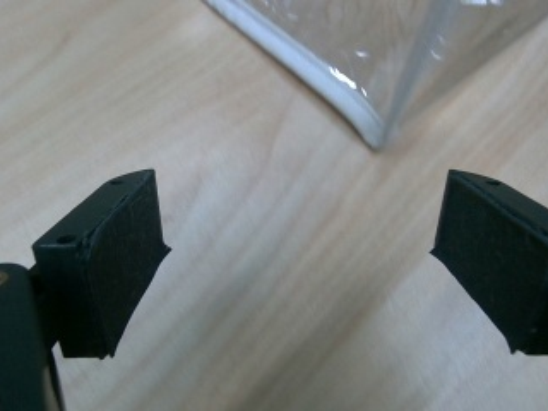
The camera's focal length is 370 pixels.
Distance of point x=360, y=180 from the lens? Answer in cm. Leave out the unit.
14.4
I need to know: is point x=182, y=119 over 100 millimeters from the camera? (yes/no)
yes
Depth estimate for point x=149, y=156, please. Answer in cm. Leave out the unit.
14.9
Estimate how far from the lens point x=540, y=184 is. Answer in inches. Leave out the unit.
5.6
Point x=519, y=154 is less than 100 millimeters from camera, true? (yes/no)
no
